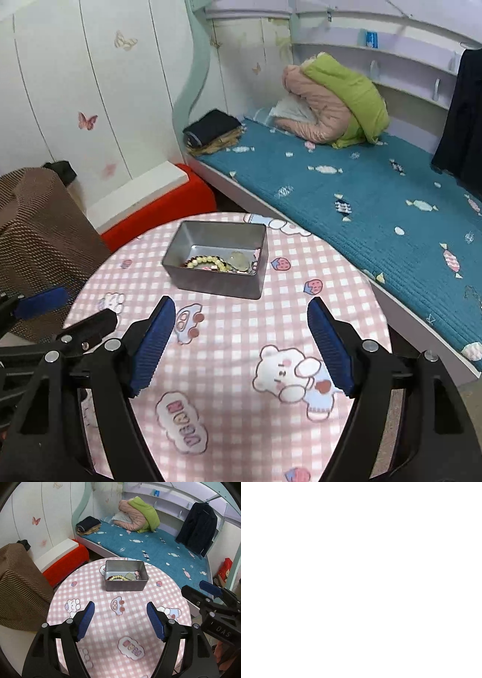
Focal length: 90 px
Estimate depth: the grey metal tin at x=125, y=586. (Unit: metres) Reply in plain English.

The distance between the lens and the grey metal tin at x=125, y=586 is 0.309 m.

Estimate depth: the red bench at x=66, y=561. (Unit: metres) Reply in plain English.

The distance between the lens and the red bench at x=66, y=561 is 0.973 m.

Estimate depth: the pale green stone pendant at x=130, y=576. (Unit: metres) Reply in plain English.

The distance between the lens and the pale green stone pendant at x=130, y=576 is 0.371 m.

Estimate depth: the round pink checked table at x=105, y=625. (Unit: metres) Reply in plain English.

The distance between the lens and the round pink checked table at x=105, y=625 is 0.260 m.

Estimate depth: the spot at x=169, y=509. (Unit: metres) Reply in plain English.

The distance between the lens and the spot at x=169, y=509 is 1.057 m.

